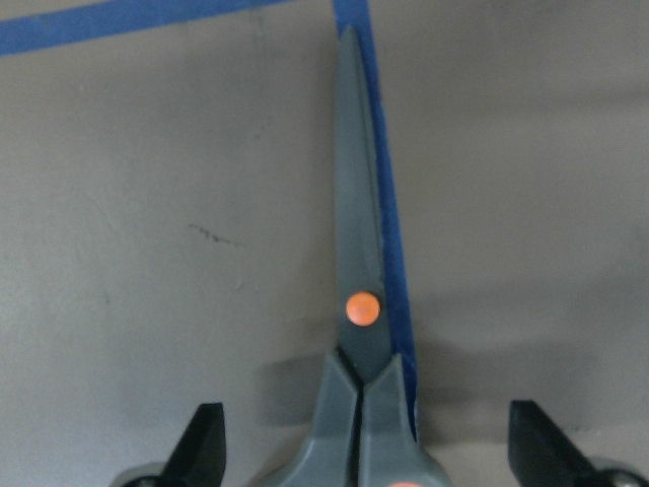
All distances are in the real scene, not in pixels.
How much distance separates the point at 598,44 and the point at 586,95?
0.57 inches

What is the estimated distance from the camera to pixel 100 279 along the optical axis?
15.3 centimetres

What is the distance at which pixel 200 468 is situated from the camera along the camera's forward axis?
0.386 feet

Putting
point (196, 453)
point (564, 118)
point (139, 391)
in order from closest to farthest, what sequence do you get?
point (196, 453) → point (564, 118) → point (139, 391)

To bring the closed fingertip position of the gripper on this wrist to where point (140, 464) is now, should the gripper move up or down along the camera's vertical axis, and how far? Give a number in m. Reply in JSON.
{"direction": "down", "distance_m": 0.018}

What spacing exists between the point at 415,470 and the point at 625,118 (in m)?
0.123

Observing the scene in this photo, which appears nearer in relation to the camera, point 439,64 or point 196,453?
point 196,453

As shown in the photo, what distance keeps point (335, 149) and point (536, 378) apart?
9.6cm

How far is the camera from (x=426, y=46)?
13.6cm

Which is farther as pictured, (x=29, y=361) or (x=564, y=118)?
(x=29, y=361)

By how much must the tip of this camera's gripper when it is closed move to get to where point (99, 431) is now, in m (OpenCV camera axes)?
(-0.091, 0.007, 0.001)

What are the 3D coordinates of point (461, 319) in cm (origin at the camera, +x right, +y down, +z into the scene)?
(4.2, 2.4, 14.7)

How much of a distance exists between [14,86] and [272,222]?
0.091 metres

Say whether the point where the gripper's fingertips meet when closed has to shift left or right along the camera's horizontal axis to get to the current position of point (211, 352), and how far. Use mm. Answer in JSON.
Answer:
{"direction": "left", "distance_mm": 51}

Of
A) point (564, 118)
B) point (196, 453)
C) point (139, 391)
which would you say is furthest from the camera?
point (139, 391)

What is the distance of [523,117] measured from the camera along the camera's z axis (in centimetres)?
13.7

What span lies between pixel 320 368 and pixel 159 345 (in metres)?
0.054

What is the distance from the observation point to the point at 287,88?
141 millimetres

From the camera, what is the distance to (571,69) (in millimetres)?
135

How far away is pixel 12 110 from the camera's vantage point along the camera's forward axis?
147 mm

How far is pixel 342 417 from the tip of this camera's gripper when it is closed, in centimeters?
1.5

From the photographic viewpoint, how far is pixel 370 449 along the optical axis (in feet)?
0.485

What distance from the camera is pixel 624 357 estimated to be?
146 mm

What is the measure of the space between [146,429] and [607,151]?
0.564ft

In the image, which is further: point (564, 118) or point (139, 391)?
point (139, 391)

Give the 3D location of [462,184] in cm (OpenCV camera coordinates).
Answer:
(4.0, -1.8, 14.1)

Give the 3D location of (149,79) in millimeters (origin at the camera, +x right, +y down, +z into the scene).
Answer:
(-55, -50, 143)
